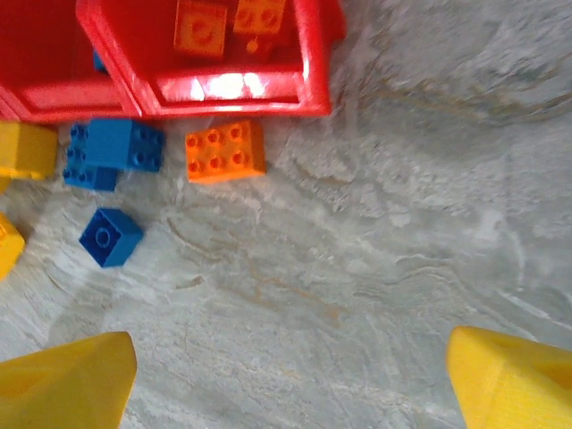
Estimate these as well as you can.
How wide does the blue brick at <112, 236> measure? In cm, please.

The blue brick at <112, 236> is roughly 3.7 centimeters across.

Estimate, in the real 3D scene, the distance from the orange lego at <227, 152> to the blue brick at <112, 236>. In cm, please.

Straight-line distance, the orange lego at <227, 152> to the blue brick at <112, 236>: 10.7 centimeters.

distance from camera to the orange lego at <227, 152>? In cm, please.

The depth at the orange lego at <227, 152> is 21.7 centimeters.

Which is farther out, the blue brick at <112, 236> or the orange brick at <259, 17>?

Depth comparison of the blue brick at <112, 236> and the orange brick at <259, 17>: the farther is the blue brick.

